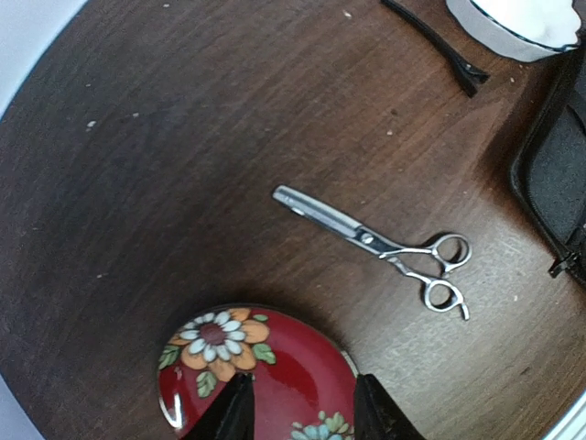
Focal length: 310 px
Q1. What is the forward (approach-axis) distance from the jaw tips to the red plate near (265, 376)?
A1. About 8.0 cm.

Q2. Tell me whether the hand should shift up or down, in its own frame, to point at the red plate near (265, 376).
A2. Down.

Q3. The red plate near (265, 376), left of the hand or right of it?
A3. Left.

